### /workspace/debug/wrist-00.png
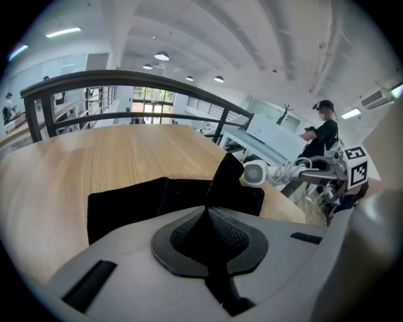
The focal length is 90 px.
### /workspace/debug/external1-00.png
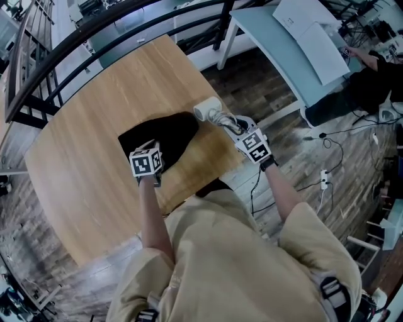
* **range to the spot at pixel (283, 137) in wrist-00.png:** 0.756 m
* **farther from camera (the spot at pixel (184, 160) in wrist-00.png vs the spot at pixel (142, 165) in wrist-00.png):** The spot at pixel (184, 160) in wrist-00.png
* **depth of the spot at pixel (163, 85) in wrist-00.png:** 0.454 m
